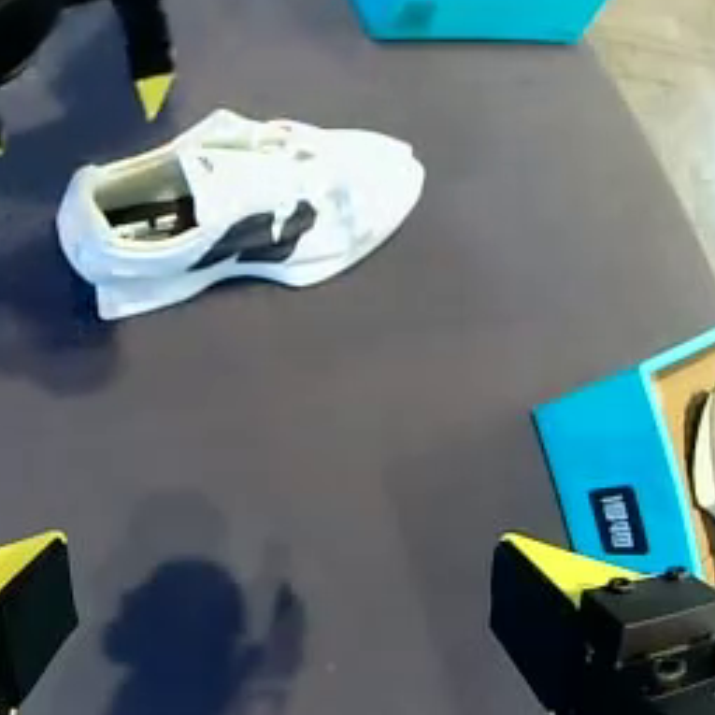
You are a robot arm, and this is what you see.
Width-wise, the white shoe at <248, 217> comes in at 13.0 cm.
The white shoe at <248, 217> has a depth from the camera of 38.3 cm.
